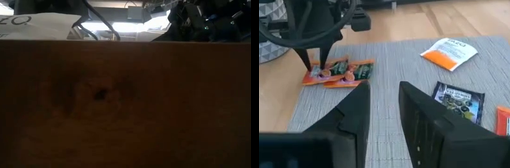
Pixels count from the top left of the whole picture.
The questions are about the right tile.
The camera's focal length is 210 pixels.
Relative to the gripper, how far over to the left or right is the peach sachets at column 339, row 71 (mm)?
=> Just about 53 millimeters to the left.
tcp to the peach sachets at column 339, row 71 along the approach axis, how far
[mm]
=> That'd be 228 millimeters.
